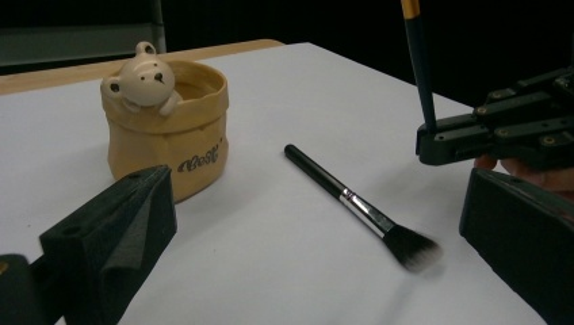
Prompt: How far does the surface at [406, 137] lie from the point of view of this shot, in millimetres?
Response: 345

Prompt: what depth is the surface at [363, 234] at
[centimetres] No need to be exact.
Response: 22

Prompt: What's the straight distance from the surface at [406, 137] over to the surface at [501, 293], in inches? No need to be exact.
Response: 7

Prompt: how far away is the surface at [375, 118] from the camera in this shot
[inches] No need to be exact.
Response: 15

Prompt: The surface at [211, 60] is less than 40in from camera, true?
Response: Yes

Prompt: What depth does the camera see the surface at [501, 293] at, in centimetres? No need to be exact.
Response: 20

